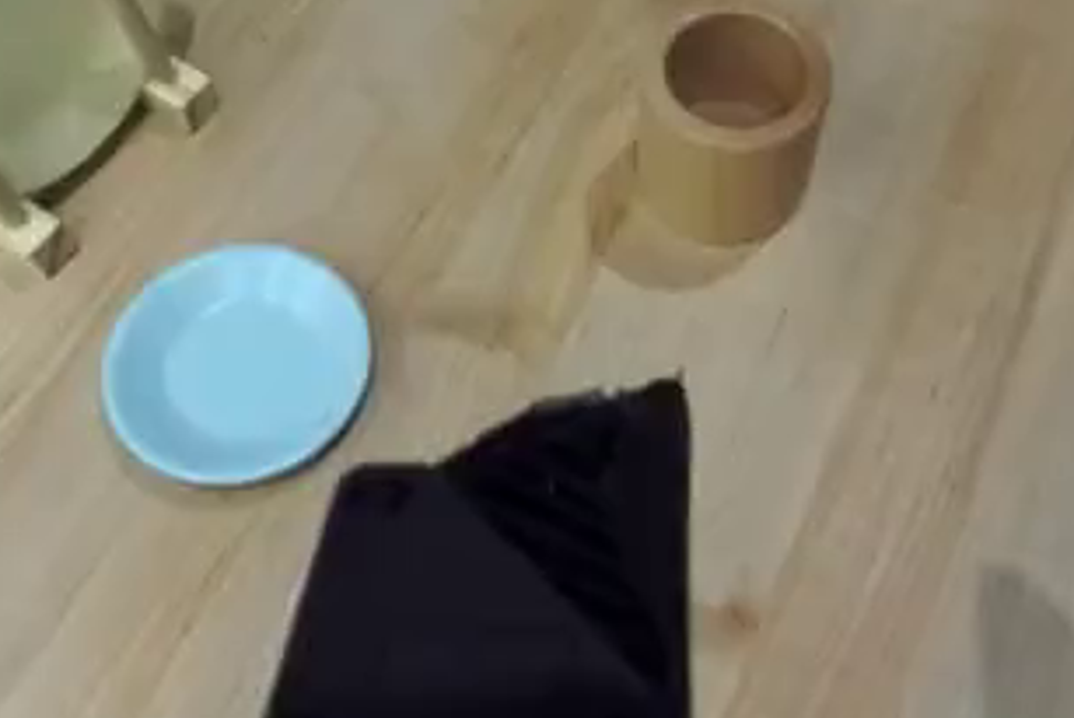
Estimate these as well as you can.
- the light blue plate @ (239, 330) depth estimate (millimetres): 396
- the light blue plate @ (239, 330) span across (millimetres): 78
